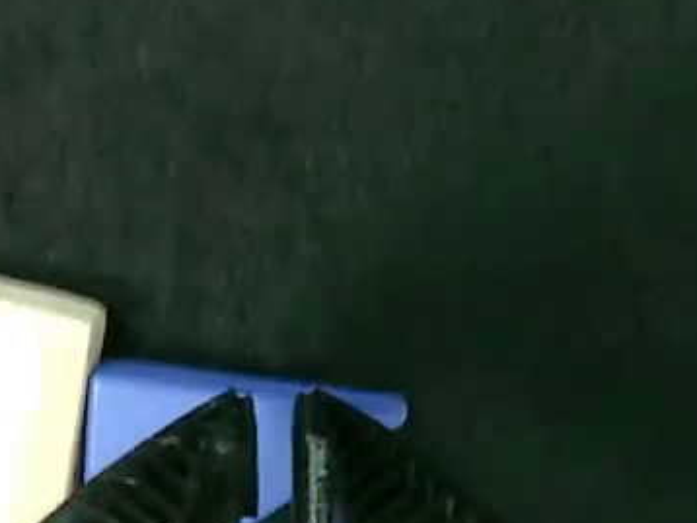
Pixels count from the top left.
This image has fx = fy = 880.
how far away is point x=261, y=43 from the camera in this shot
[cm]
Answer:
12.7 centimeters
Guess how far point x=172, y=244 is from the lens. [cm]
Answer:
13.4 centimeters
What's the distance from my viewpoint to point x=645, y=278 in cm?
Answer:
13.8 centimeters
camera to point x=113, y=366 distance pls
[cm]
Answer:
13.5 centimeters
From the camera, how far is point x=166, y=12 in cm?
Answer:
12.5 centimeters
What is the depth value of point x=139, y=111 in cm?
Answer:
12.9 centimeters
Please report the distance between the lens and point x=320, y=212. [cm]
Answer:
13.4 centimeters
